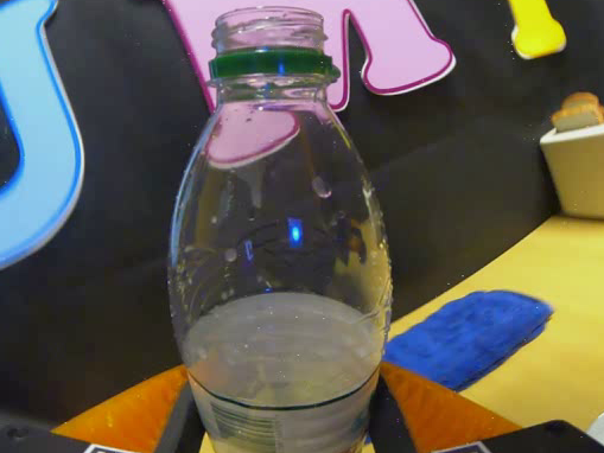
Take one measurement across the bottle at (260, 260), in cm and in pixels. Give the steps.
Real span ≈ 5.7 cm
Endpoints: (169, 260), (388, 260)
Span in pixels = 388 − 169 = 219 px
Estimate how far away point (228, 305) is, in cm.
8.7
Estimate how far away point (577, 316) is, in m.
0.316
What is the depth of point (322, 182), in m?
0.088
